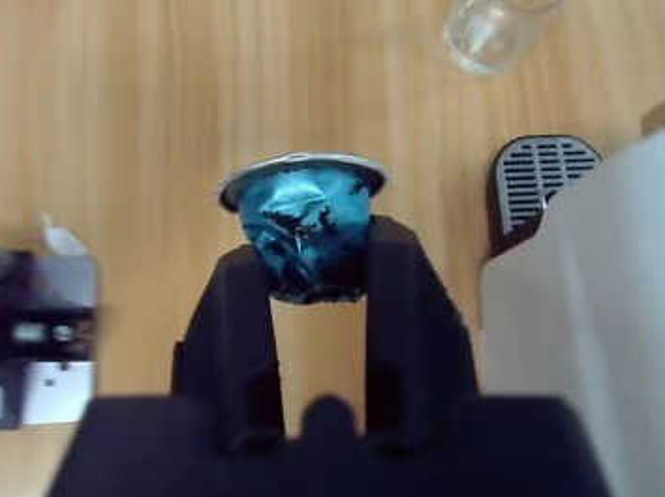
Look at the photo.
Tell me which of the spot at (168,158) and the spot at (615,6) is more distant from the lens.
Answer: The spot at (615,6).
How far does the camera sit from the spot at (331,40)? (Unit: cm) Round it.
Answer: 45 cm.
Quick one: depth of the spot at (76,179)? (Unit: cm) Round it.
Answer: 40 cm.
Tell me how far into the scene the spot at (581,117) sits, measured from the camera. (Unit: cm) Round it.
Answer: 45 cm.
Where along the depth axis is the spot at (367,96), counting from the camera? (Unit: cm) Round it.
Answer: 44 cm.
